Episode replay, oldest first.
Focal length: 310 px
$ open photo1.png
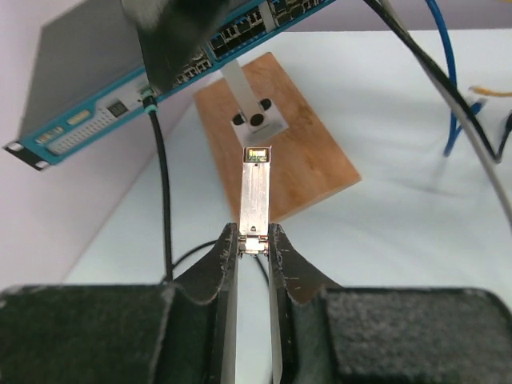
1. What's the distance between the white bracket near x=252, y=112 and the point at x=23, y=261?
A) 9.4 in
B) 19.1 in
B)
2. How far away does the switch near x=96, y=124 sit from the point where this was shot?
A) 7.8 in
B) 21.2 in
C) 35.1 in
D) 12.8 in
D)
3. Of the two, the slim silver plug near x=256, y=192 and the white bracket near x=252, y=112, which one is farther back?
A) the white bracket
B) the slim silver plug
A)
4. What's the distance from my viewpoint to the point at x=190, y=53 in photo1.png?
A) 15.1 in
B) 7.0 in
B)
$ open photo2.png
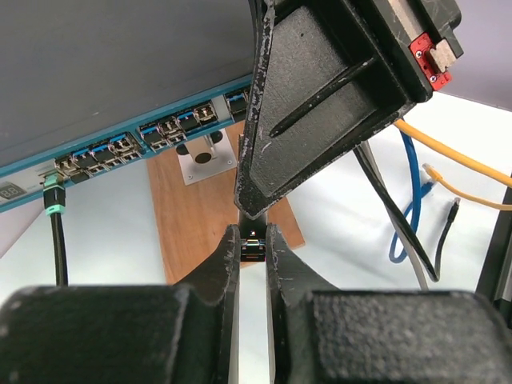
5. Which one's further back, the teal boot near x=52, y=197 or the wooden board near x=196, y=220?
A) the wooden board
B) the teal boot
A)
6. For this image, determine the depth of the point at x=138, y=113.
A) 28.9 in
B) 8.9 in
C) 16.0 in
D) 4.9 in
B)
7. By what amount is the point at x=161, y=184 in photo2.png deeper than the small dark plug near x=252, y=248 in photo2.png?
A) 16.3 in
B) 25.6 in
A)
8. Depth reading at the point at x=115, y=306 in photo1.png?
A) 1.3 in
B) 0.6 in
A)
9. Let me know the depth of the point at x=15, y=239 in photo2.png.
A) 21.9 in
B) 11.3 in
A)
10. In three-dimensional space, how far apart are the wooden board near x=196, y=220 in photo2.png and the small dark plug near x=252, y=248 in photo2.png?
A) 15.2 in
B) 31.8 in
A)
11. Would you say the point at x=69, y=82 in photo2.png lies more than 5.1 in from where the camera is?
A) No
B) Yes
B)
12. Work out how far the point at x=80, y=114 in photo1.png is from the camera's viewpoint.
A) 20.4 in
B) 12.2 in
B)
